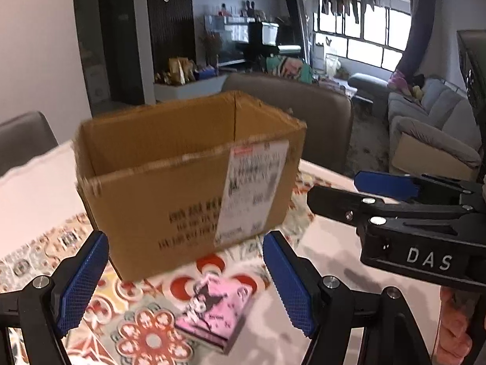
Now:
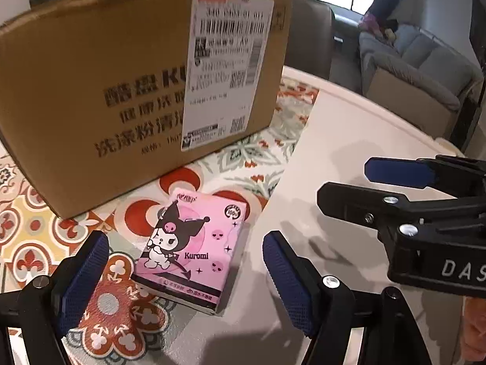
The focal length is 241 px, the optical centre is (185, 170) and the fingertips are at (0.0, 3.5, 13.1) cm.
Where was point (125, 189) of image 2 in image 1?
[172, 266]
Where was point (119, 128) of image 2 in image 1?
[175, 234]
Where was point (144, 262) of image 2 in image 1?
[183, 318]
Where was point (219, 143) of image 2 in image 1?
[242, 238]
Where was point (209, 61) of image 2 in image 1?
[238, 192]
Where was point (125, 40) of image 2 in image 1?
[185, 187]
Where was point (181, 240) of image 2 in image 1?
[208, 306]
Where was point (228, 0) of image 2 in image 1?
[254, 152]
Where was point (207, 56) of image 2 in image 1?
[236, 189]
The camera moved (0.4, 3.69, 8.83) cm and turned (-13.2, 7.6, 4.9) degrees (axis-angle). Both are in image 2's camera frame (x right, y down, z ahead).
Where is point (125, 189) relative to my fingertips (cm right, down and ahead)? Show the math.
In image 1: (172, 266)
Lens distortion: small
Corrected for the turn = (172, 266) rotated by (13.2, -7.6, -4.9) degrees = (147, 209)
Shift in x = 147 - 125 = 22 px
Pixels from centre = 147 - 185 = -38 px
Depth = (focal length * move right - pixels from centre * move ahead) / shift = (241 * 0.4 - (-38) * 8.83) / 22 = (96.4 - (-335.54)) / 22 = 431.94 / 22 = 19.6 cm
Right of the camera = (x - centre x) * depth / focal length = (125 - 185) * 19.6 / 241 = -4.9 cm
Down from the camera = (y - centre y) * depth / focal length = (189 - 170) * 19.6 / 241 = 1.5 cm
Offset = (right, down, depth) - fingertips = (-4.9, 1.5, 19.6) - (0.0, 3.5, 13.1) = (-4.9, -2.0, 6.5) cm
Between the fingers? no
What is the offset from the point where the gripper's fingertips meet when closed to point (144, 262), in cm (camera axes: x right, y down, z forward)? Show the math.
In image 1: (183, 318)
Lens distortion: too large to triangulate
Estimated depth ≈ 13.0 cm
Right of the camera ≈ -2.4 cm
Down from the camera ≈ 5.3 cm
Offset = (right, down, depth) - fingertips = (-2.4, 5.3, 13.0) - (0.0, 3.5, 13.1) = (-2.4, 1.8, -0.1) cm
Between the fingers? maybe
